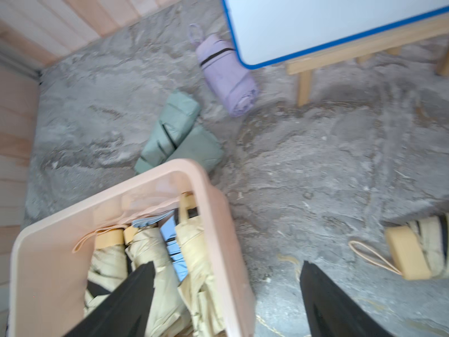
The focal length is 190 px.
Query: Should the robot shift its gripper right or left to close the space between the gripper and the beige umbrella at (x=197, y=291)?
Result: left
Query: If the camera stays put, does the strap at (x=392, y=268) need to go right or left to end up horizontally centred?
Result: left
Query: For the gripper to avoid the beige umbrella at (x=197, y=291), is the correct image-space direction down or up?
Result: up
